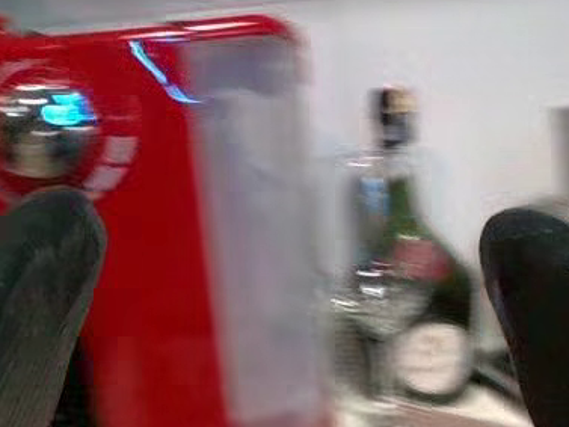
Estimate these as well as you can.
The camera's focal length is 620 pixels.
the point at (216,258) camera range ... 12.6 inches
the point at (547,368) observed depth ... 3.3 inches
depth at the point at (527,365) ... 3.5 inches
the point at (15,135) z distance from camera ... 11.0 inches
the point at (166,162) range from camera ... 12.1 inches
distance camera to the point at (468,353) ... 18.6 inches
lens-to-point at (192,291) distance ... 12.5 inches
